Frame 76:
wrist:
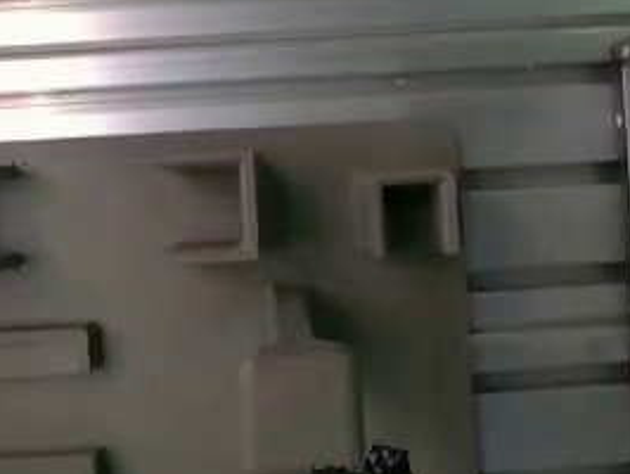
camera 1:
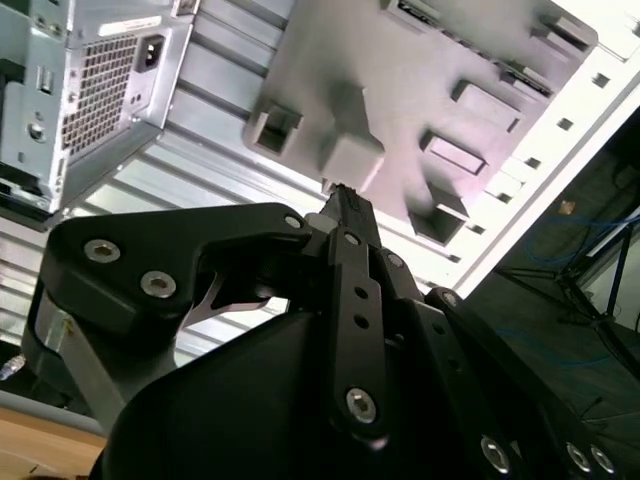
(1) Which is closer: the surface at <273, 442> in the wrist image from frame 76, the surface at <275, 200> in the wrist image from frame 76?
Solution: The surface at <273, 442> in the wrist image from frame 76.
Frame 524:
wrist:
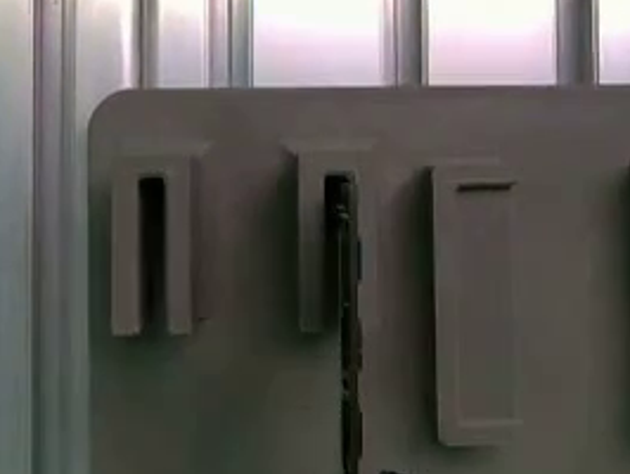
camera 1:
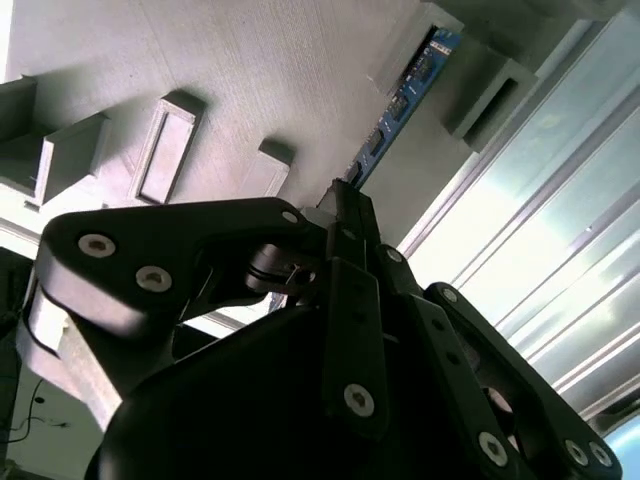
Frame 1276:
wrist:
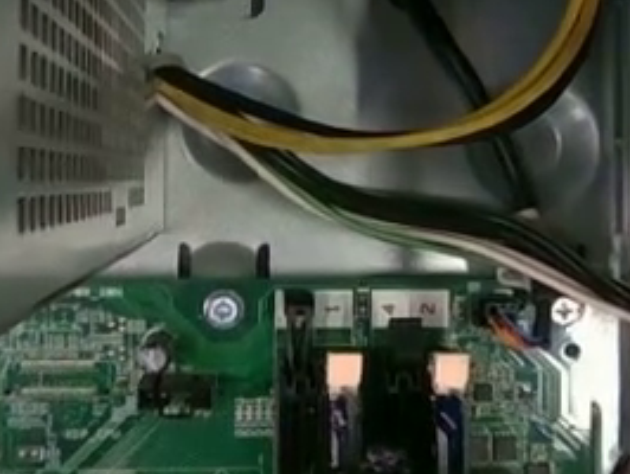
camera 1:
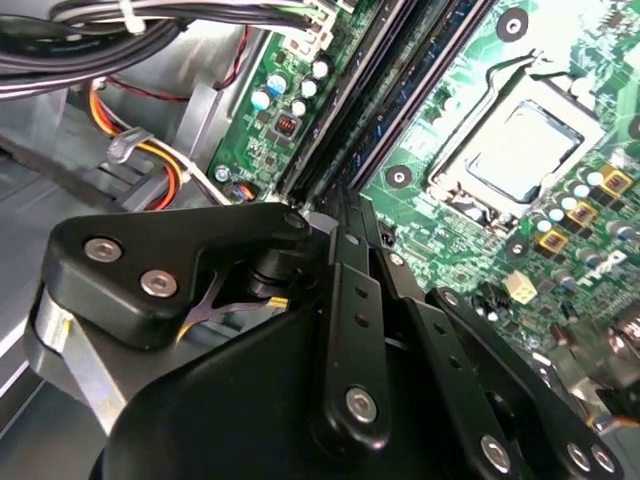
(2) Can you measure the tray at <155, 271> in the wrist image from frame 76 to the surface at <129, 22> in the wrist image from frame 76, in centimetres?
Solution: 9.7cm.
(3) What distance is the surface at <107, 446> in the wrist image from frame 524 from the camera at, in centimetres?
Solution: 20.7cm.
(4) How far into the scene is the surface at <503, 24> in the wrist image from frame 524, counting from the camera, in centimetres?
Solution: 21.1cm.
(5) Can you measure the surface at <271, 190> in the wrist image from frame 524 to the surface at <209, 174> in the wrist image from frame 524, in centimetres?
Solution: 1.4cm.
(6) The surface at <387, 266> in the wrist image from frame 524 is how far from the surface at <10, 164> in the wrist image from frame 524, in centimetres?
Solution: 8.6cm.
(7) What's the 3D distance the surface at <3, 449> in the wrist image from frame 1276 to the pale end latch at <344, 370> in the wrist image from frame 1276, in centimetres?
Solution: 7.6cm.
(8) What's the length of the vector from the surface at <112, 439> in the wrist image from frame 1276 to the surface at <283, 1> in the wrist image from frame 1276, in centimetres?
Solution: 10.3cm.
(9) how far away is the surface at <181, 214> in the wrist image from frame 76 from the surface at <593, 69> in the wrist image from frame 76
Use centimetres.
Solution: 17.1cm.
